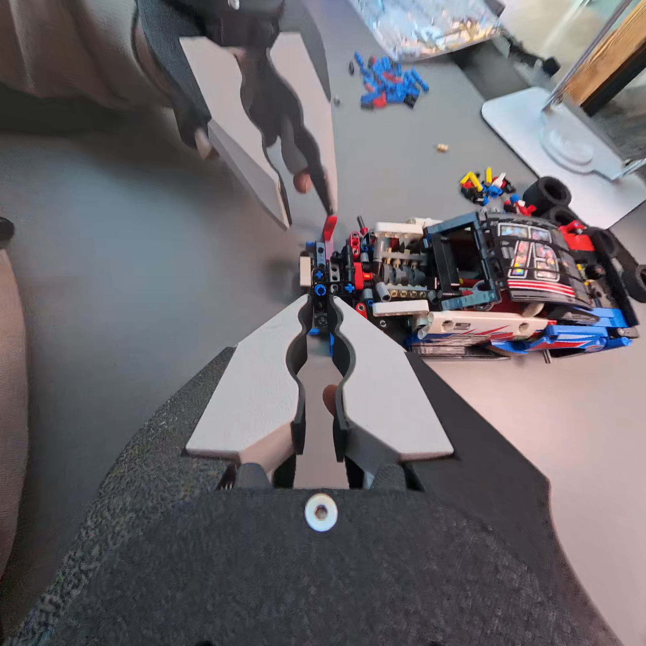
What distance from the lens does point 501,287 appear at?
18.2cm

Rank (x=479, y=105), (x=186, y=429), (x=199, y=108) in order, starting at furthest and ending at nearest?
(x=479, y=105) > (x=199, y=108) > (x=186, y=429)

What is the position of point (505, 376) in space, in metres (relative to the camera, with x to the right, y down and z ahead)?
(0.159, 0.047, 0.236)

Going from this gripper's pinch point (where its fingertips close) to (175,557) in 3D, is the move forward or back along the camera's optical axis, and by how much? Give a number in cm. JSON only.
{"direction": "back", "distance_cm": 10.9}

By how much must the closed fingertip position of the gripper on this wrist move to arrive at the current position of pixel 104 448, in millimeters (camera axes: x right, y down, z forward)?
(-133, 91, 12)

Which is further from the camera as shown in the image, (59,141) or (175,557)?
(59,141)

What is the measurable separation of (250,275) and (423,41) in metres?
0.433

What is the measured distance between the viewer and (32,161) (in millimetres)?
217

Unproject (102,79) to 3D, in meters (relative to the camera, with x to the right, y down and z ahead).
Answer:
(-0.170, -0.187, 0.209)

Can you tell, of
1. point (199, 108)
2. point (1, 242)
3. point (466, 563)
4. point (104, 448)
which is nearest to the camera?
point (466, 563)

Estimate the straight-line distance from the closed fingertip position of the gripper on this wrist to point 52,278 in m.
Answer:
0.195

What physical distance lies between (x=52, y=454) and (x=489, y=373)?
12.34 inches

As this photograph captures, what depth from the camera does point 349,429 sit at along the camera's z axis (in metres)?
0.071

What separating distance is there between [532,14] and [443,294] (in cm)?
359.9

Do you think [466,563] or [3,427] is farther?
[3,427]

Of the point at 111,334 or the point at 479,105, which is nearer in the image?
the point at 111,334

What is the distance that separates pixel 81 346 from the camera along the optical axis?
7.11 inches

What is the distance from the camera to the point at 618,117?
191.1 centimetres

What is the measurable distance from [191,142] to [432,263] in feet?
0.605

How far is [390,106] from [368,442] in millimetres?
403

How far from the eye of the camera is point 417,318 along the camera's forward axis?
19.8cm

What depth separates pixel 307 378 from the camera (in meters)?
0.203

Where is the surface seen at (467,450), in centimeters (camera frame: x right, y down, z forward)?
(3.4, 3.0, 6.4)

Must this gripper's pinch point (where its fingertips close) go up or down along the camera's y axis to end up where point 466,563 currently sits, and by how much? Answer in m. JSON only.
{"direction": "down", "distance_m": 0.053}

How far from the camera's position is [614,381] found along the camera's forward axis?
0.258 meters

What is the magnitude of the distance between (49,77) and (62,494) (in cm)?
29.5

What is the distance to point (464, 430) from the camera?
0.068 metres
